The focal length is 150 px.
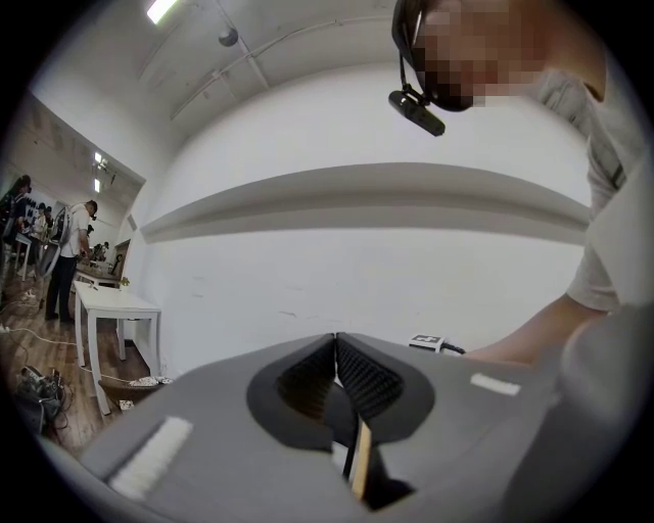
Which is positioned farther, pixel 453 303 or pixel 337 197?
pixel 337 197

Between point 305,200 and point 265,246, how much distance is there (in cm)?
27.4

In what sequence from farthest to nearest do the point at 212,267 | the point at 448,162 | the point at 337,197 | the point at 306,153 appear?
the point at 212,267, the point at 337,197, the point at 306,153, the point at 448,162

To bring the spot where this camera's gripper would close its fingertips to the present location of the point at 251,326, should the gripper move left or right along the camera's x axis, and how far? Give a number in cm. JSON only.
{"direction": "left", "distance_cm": 33.1}

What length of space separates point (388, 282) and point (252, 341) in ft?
1.902

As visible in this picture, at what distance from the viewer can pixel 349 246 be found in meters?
0.561

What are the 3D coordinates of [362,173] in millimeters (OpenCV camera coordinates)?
(113, -302, 484)

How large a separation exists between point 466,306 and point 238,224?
3.497ft

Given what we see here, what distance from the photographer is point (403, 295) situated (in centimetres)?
47.1

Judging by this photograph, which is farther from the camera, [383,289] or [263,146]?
[263,146]

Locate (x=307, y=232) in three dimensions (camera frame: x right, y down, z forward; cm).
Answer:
(-9.2, -11.5, 62.2)

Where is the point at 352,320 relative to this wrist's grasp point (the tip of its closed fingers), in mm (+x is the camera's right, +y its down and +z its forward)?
(67, 147, 382)

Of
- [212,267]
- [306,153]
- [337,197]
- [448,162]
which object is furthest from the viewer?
[212,267]

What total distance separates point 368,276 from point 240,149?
96.4cm

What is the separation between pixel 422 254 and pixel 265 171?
693mm

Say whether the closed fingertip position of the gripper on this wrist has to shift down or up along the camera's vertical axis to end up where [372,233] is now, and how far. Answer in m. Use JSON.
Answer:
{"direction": "up", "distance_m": 0.153}

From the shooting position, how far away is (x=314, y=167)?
49.2 centimetres

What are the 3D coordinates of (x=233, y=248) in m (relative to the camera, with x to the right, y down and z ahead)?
(-0.491, -0.059, 0.711)

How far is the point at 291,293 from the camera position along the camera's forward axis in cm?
56.8

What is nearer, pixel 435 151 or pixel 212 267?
pixel 435 151

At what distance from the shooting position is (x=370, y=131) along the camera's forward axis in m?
0.484

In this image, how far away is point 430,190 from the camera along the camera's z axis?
503 mm

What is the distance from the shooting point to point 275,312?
1.850 ft

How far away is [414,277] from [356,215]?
317 mm

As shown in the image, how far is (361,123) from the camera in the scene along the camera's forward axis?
512 mm

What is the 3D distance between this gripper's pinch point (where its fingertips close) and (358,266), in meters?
0.436

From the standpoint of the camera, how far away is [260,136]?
0.685 m
